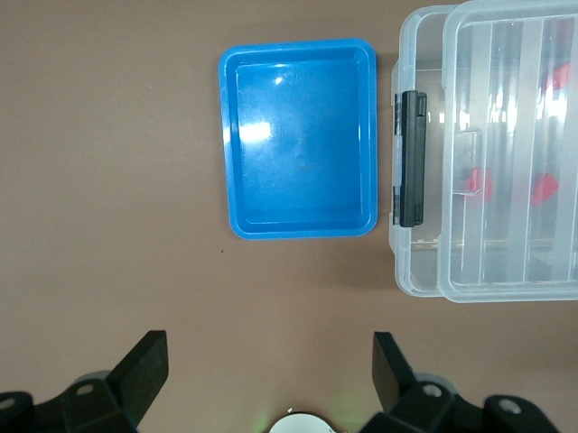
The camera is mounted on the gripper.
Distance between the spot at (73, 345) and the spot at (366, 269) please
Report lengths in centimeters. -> 61.9
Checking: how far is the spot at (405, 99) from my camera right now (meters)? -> 0.451
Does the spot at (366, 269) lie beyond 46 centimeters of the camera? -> Yes.
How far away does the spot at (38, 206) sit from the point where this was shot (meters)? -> 0.669
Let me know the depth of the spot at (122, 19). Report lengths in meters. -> 0.604
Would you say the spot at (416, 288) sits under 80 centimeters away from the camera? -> Yes.
